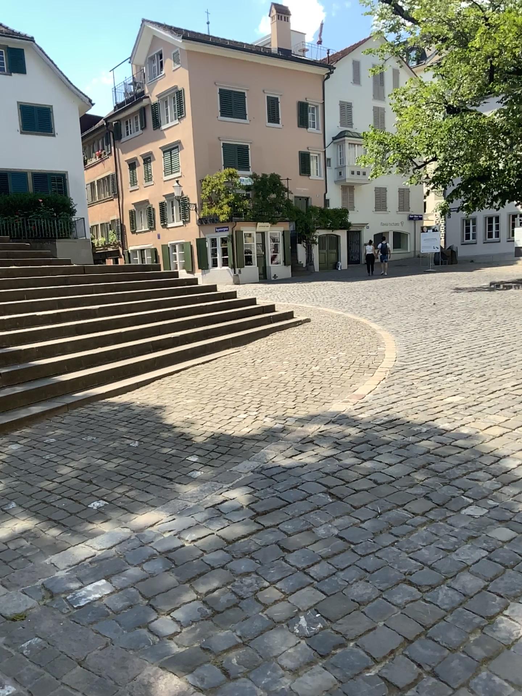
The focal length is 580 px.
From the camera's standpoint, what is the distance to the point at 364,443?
440 cm

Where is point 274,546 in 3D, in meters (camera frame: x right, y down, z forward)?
(0.06, 1.01, 2.93)

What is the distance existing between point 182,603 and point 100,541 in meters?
0.80

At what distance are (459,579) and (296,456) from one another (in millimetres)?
1764

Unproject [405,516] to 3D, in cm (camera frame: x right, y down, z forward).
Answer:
(78, 93, 318)

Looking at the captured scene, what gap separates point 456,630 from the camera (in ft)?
7.37

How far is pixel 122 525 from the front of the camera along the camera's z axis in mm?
3266

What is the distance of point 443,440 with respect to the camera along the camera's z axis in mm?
4328

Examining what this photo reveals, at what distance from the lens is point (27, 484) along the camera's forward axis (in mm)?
3867

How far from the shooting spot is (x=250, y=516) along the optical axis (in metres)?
3.28

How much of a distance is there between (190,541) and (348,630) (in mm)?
1044

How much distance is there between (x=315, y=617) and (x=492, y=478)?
176 cm

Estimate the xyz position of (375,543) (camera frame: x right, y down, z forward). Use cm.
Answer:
(57, 99, 291)

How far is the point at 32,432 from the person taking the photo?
192 inches

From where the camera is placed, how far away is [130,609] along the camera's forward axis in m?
2.47

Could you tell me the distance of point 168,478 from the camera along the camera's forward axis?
3.91m
